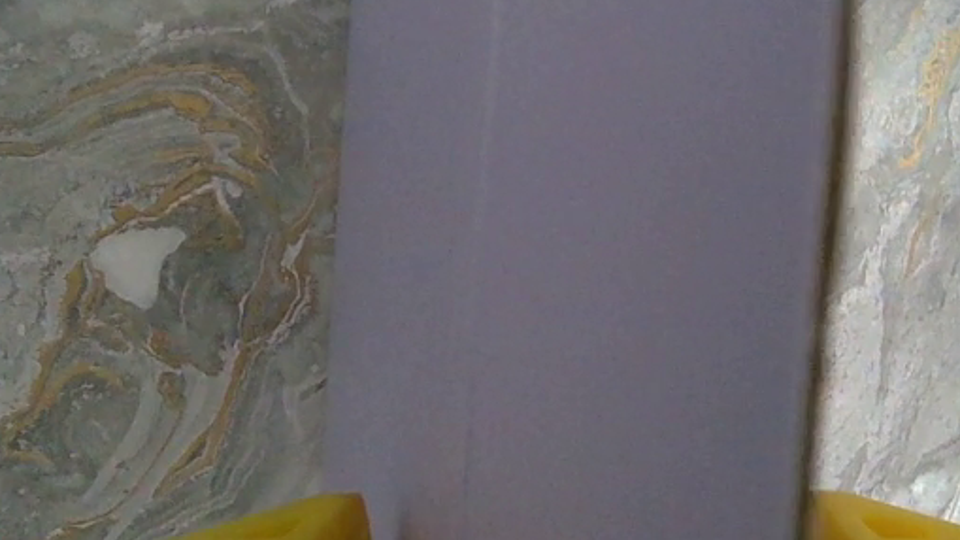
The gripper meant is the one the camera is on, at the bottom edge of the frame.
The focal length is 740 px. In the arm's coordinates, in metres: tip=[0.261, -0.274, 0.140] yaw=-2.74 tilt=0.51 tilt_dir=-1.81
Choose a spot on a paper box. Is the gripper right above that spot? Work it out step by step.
Paper box: pixel (589, 182)
Going straight down, the gripper lands at: (579, 536)
Error right in the picture: about -0.007 m
Error up in the picture: about 0.043 m
Picture right, in the arm's axes = (cos(yaw), sin(yaw)) = (cos(-2.74), sin(-2.74)) = (-0.920, -0.391)
Picture up, in the arm's axes = (-sin(yaw), cos(yaw)) = (0.391, -0.920)
Move = error right * picture right + error up * picture up = -0.007 * (-0.920, -0.391) + 0.043 * (0.391, -0.920) = (0.023, -0.037) m
New position = tip + move = (0.261, -0.274) + (0.023, -0.037) = (0.284, -0.311) m
Distance to move = sqrt(0.023^2 + (-0.037)^2) = 0.044 m
Lined up (within 0.02 m)? 0.044 >= 0.02, so no
